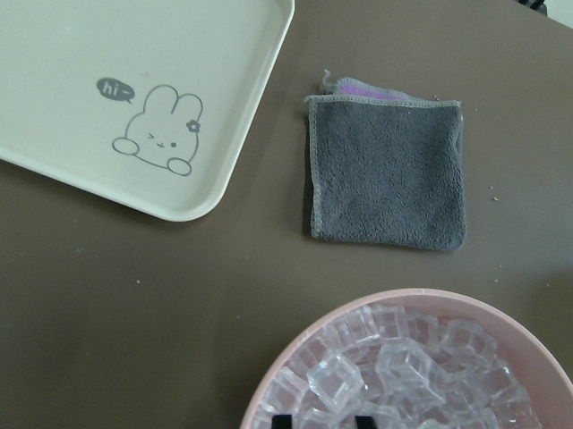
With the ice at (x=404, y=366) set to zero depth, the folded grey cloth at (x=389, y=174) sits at 0.07 m.
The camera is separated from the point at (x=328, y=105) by 0.33 m.
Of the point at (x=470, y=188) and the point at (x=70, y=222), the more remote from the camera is the point at (x=470, y=188).
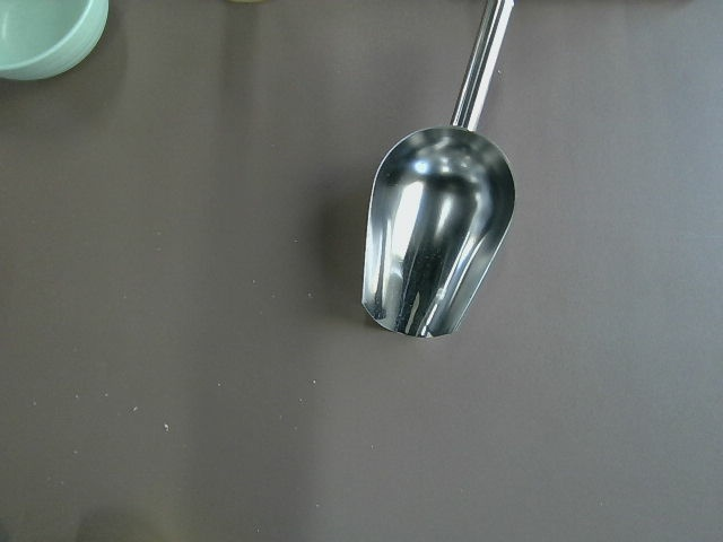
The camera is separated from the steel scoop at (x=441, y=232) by 0.37 m.
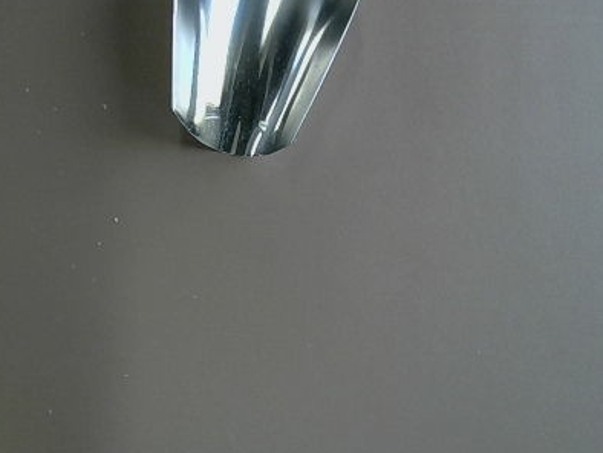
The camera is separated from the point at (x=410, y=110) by 0.40 m.
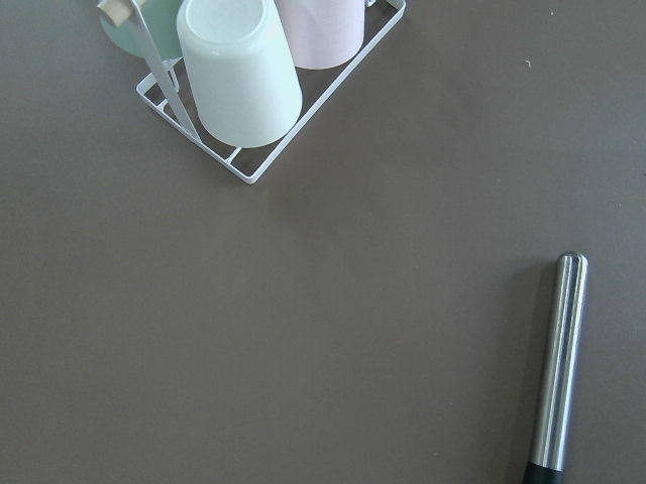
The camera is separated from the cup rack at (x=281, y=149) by 0.42 m.
